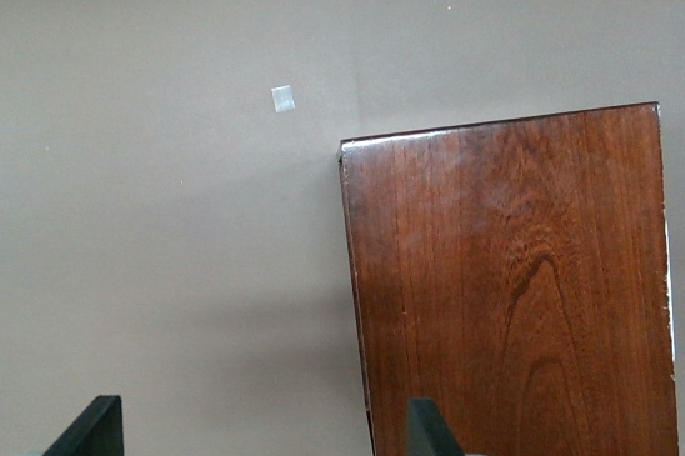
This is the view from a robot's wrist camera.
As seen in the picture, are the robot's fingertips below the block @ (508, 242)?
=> yes
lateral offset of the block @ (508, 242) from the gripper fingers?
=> right by 18.5 centimeters
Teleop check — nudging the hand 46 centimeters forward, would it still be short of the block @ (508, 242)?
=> no
